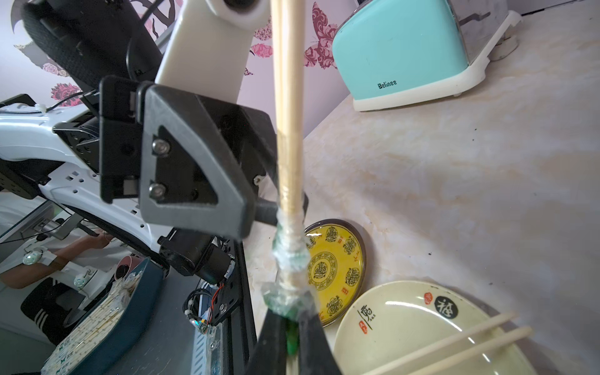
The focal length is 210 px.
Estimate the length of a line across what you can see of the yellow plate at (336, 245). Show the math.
Actual span ≈ 13.2 cm
Edge pixels: (333, 219), (339, 317)
Apparent span = √((339 − 333)² + (317 − 219)²) = 98 px
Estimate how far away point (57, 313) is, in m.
1.223
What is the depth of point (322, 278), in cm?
29.8
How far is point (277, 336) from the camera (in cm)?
6.6
